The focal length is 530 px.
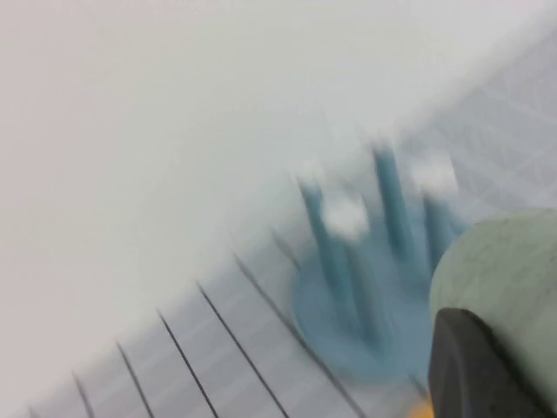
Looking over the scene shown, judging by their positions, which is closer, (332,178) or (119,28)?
(119,28)

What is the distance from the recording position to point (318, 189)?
0.421 m

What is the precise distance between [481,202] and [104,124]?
36.7cm

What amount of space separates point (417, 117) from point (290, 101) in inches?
7.63

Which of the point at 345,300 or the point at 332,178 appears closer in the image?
the point at 345,300

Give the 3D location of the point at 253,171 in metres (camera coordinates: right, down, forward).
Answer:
(-0.027, -0.043, 0.533)

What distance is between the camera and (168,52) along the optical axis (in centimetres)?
42.6

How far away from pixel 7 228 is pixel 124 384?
0.589ft

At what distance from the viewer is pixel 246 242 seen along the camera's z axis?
57.2 centimetres

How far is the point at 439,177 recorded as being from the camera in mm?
379

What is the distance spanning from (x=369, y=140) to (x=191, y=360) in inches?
12.17

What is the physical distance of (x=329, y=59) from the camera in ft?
1.708

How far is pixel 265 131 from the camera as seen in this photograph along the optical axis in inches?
20.39

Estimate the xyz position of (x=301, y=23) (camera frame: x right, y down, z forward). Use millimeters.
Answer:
(19, -173, 481)

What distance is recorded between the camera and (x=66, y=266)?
0.464 metres

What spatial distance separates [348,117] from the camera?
571 mm
